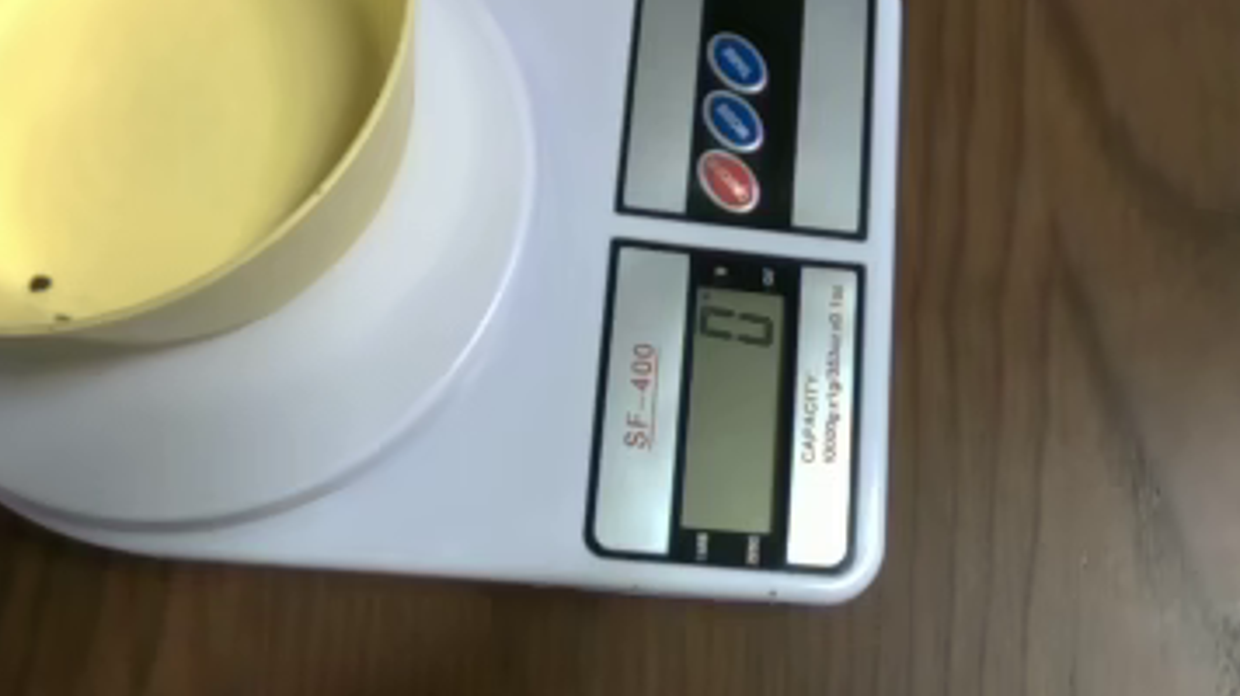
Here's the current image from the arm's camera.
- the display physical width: 1.8cm
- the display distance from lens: 23.9cm
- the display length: 5.1cm
